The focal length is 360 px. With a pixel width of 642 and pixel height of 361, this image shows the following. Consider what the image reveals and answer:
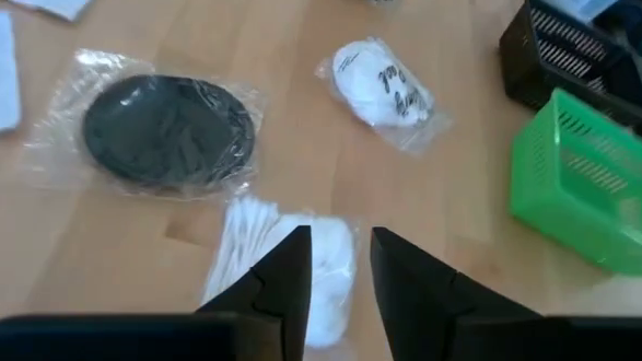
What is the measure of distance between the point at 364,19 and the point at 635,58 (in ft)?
1.067

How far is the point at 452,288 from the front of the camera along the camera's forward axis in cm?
6.9

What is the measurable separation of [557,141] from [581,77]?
0.785 ft

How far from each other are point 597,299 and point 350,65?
282 millimetres

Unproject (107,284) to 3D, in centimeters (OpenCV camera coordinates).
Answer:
(-10.7, 5.2, 17.4)

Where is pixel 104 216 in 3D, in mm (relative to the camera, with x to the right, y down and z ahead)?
(-116, 19, 186)

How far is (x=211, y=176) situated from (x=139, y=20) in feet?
0.437

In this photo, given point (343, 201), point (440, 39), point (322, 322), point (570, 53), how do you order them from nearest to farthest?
point (322, 322) < point (343, 201) < point (440, 39) < point (570, 53)

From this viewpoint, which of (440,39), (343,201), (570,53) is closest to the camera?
(343,201)

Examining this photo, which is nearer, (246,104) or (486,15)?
(246,104)

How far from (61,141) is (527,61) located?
1.288 feet

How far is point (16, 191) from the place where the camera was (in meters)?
0.176

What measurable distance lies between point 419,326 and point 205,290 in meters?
0.147

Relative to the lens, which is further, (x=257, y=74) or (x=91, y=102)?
(x=257, y=74)

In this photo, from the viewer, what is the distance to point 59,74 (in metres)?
0.210

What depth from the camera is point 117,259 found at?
180 mm

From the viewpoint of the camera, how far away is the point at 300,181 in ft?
0.791

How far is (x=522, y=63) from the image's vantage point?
1.177 feet

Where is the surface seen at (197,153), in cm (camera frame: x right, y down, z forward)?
(-7.4, -1.6, 21.2)

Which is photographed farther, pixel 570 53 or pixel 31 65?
pixel 570 53

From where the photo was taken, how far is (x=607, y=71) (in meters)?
0.429

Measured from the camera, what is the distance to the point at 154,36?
0.247 meters

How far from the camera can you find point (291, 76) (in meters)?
0.279
